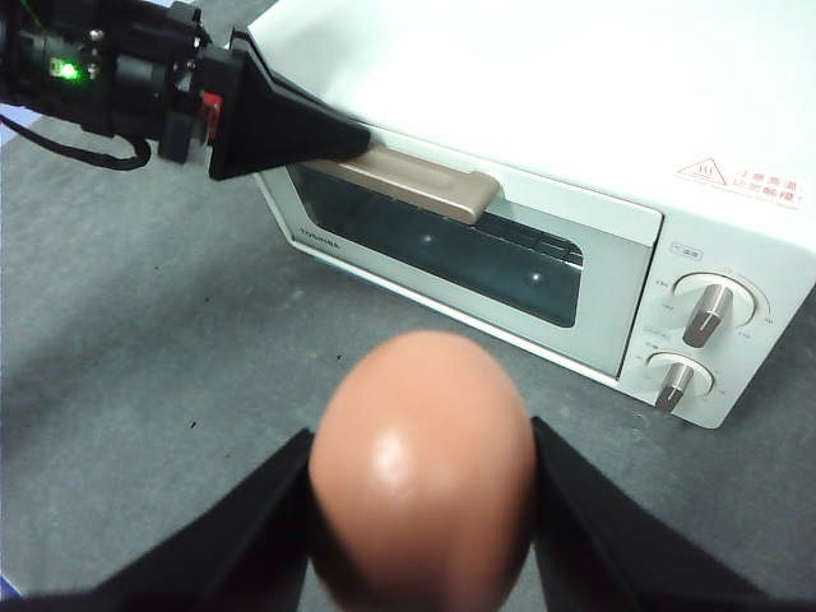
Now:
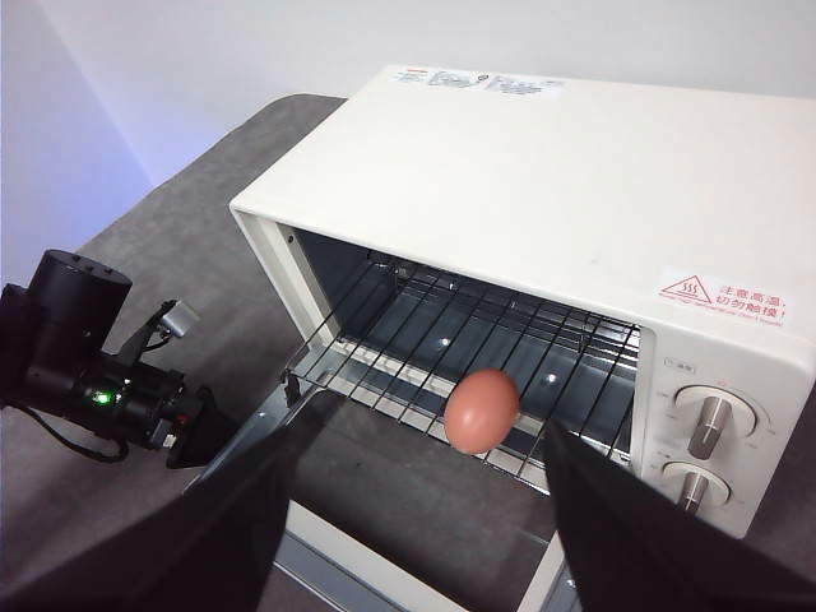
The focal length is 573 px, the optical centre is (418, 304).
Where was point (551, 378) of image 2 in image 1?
[536, 276]
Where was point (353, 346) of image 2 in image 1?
[332, 234]
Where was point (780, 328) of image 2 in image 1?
[796, 212]
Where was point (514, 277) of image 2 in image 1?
[519, 155]
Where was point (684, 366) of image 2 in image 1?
[690, 252]
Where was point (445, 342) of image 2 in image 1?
[426, 238]
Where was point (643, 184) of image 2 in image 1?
[658, 61]
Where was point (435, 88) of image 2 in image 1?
out of view
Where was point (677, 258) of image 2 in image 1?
[693, 139]
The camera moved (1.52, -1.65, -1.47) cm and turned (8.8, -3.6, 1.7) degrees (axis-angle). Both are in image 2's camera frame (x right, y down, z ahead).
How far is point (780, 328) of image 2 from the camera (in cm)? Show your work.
Same point in image 1: (796, 212)
Lens distortion: small
Without the rotation = (796, 212) rotated by (-8.8, 3.6, -1.7) degrees = (842, 287)
Disparity in x = 842 - 780 = 62 px
Pixels from centre = 842 - 418 = 424 px
Depth = (focal length * move right - pixels from centre * move ahead) / disparity = (573 * 1.52 - 424 * (-1.47)) / 62 = (870.96 - (-623.28)) / 62 = 1494.24 / 62 = 24.1 cm
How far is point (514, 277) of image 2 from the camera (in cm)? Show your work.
Same point in image 1: (519, 155)
Lens distortion: small
Without the rotation = (519, 155) rotated by (-8.8, 3.6, -1.7) degrees = (550, 241)
Disparity in x = 550 - 514 = 36 px
Pixels from centre = 550 - 418 = 132 px
Depth = (focal length * move right - pixels from centre * move ahead) / disparity = (573 * 1.52 - 132 * (-1.47)) / 36 = (870.96 - (-194.04)) / 36 = 1065 / 36 = 29.6 cm
